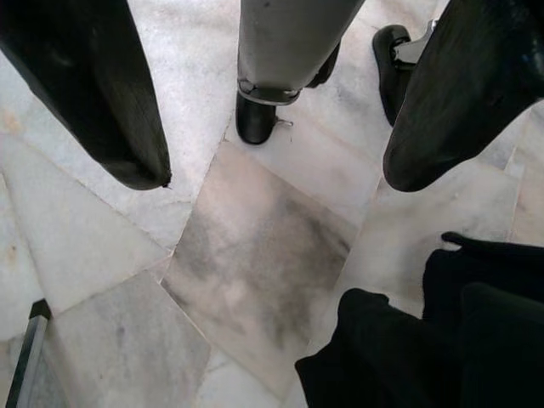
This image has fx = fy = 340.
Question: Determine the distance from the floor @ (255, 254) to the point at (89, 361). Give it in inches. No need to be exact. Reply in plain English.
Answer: A straight line from the floor @ (255, 254) to the point at (89, 361) would be 13 inches long.

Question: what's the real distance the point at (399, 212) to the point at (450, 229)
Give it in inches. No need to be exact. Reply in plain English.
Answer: The 3D distance between the point at (399, 212) and the point at (450, 229) comes to 4 inches.

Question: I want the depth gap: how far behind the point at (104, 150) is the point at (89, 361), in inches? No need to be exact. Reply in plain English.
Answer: Relative to the camera, the point at (89, 361) is deeper than the point at (104, 150) by 20 inches.

